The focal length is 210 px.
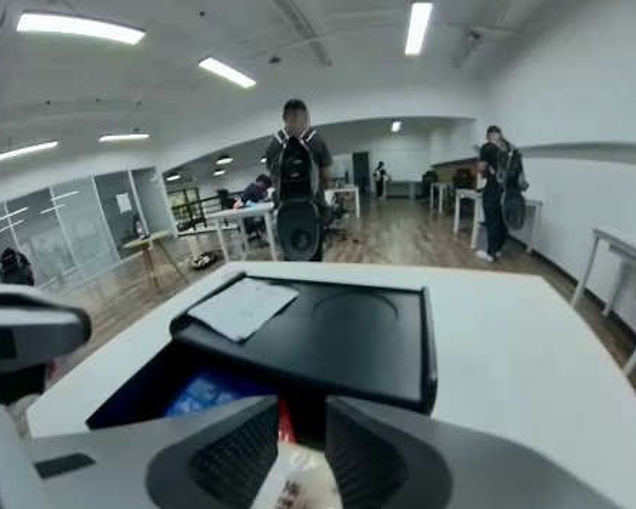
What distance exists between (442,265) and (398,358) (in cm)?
252.2

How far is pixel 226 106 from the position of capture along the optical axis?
3.93 metres

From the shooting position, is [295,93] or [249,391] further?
[295,93]

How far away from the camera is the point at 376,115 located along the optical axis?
3782 millimetres

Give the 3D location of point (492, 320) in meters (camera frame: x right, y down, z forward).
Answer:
(0.250, 0.085, 0.252)

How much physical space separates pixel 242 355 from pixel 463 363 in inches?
9.12

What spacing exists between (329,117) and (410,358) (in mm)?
4730

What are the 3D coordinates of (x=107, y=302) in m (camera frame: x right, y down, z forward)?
(-2.864, 0.543, 2.143)

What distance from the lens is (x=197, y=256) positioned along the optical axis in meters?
3.23

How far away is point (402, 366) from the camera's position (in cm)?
12.8

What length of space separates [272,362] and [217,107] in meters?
5.36

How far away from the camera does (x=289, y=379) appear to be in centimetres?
13.2

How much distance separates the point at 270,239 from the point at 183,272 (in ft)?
4.88

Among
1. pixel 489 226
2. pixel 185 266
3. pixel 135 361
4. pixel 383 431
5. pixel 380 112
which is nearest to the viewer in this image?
pixel 383 431

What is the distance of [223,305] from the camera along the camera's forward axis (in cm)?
21.0

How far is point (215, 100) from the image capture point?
12.634 feet

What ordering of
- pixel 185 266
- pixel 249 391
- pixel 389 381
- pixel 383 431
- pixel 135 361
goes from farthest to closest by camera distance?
1. pixel 185 266
2. pixel 135 361
3. pixel 249 391
4. pixel 389 381
5. pixel 383 431

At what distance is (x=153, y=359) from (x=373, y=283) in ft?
1.17

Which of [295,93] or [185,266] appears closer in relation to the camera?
[185,266]

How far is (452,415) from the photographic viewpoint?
0.469 ft

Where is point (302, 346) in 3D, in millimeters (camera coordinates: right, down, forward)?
(-12, 72, 158)

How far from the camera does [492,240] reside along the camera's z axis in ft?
7.30

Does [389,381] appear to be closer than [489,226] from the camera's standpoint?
Yes
